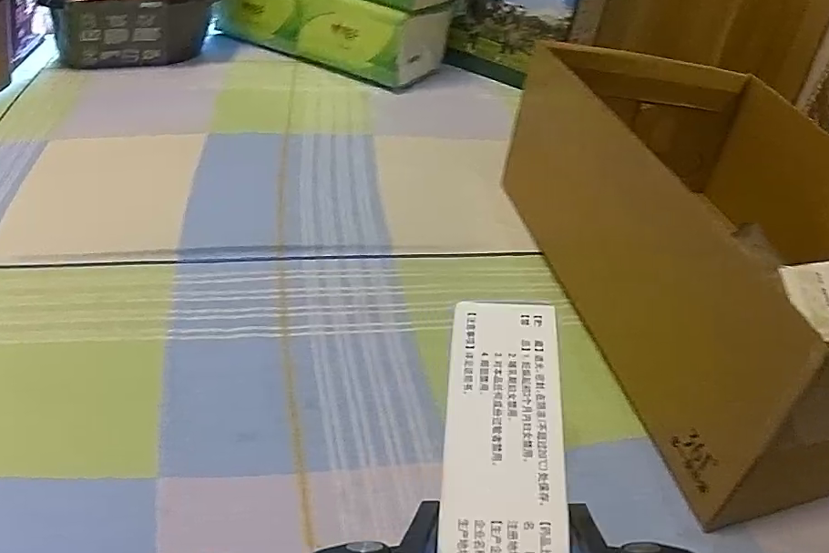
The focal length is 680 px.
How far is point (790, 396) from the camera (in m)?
0.27
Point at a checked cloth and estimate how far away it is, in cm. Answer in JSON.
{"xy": [111, 321], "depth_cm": 35.1}
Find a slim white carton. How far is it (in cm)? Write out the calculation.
Pixel: (507, 494)
Edge pixels: (440, 502), (568, 502)
Span in pixels = 568 - 440 = 128 px
Actual span ≈ 2.5 cm
Depth = focal length · actual span / span in pixels = 680 · 2.5 / 128 = 13.3 cm
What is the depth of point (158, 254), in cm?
40.1
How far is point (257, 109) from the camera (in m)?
0.56
